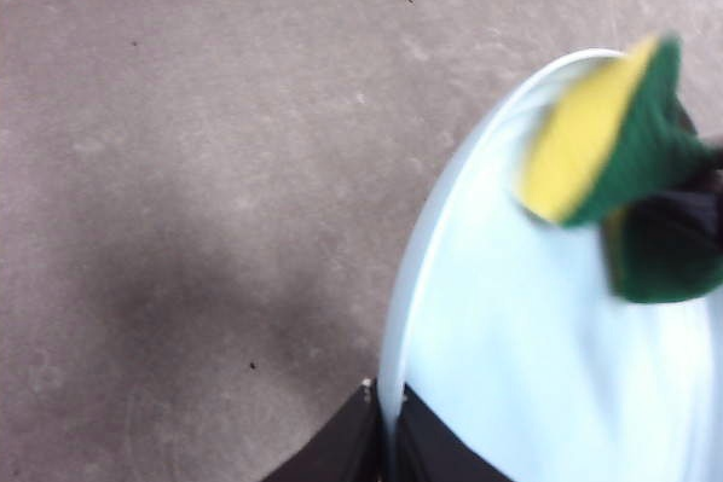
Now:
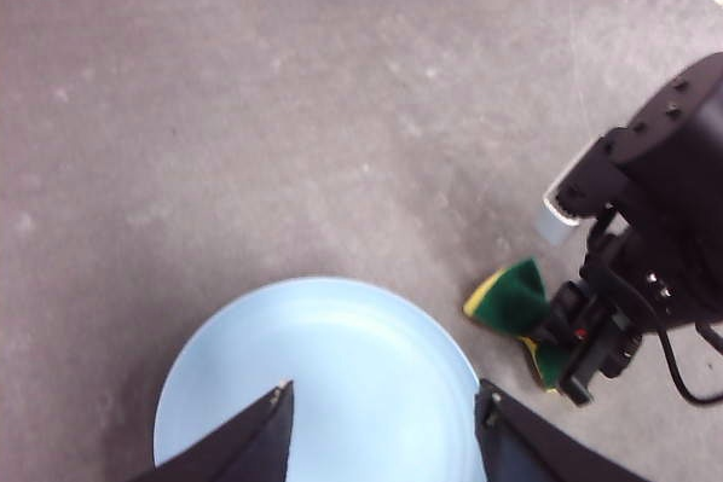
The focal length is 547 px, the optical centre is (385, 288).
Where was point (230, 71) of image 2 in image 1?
out of view
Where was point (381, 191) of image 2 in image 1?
[376, 125]
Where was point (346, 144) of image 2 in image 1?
[338, 67]
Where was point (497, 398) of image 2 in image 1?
on the gripper
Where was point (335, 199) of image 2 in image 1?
[322, 133]
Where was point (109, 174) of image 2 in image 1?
[55, 91]
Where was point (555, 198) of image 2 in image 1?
moved
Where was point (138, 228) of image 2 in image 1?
[87, 158]
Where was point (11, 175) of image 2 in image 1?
out of view
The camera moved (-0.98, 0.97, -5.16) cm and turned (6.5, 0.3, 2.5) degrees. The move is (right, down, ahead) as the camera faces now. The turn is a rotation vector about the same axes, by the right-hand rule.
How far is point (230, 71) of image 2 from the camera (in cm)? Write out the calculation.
Match in image 1: out of view, so can't triangulate
Depth by eye: about 49.5 cm
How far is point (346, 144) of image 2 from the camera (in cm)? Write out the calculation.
Match in image 1: (338, 67)
Lens distortion: small
Without the rotation = (338, 67) rotated by (-6.5, -0.3, -2.5) degrees = (329, 138)
Shift in x = 329 - 346 = -17 px
Pixels from centre = 329 - 385 = -56 px
Depth = (focal length * move right - pixels from centre * move ahead) / shift = (547 * (-0.98) - (-56) * (-5.16)) / (-17) = (-536.06 - 288.96) / (-17) = -825.02 / (-17) = 48.5 cm
